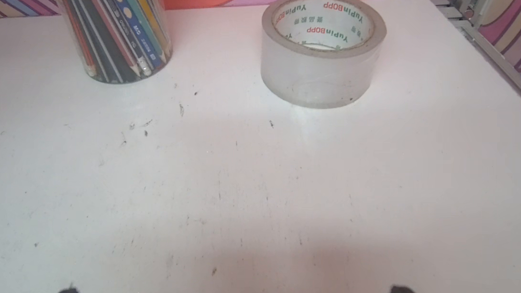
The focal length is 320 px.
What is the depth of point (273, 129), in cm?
24.8
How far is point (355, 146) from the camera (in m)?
0.233
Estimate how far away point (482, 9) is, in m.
0.376
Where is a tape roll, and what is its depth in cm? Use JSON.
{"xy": [324, 32], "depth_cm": 30.9}
